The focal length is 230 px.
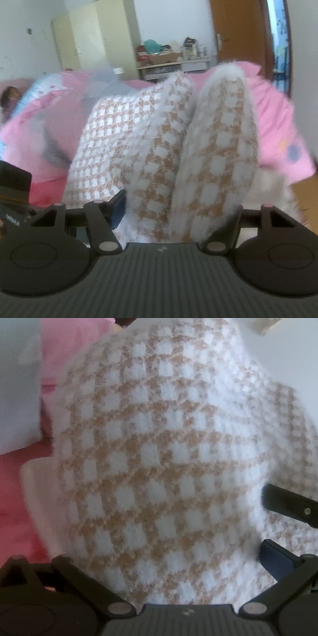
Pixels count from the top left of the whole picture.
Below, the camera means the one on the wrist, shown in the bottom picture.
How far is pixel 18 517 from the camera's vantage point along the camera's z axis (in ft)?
0.931

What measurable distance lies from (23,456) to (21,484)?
0.059 m

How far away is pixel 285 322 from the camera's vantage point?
3.230ft

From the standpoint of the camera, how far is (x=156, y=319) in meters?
1.424

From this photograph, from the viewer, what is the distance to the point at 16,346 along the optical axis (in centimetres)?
19.7

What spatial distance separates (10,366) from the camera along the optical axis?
0.685 ft

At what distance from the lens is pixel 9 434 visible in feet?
0.957

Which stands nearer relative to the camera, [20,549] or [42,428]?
[20,549]

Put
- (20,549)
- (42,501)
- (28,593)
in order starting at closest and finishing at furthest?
(28,593) → (20,549) → (42,501)

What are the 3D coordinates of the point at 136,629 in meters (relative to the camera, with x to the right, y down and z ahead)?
(-0.007, 0.040, 0.050)

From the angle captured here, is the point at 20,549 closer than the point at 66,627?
No

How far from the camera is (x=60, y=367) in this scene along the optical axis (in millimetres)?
297

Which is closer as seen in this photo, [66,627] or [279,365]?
[66,627]

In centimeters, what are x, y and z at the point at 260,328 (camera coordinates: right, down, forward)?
(57.1, -90.9, 106.3)

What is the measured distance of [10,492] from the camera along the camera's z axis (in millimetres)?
297

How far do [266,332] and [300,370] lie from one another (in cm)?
32.2

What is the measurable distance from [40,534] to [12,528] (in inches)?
1.75

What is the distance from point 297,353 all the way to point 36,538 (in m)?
1.393

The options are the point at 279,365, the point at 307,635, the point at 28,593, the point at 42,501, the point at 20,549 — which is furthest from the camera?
the point at 279,365

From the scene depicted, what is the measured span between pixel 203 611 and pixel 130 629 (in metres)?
0.022

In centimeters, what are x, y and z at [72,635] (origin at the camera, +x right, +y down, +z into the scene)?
(-2.4, 4.1, 4.6)

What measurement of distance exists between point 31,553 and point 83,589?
252 millimetres

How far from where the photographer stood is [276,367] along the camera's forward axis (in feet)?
3.396
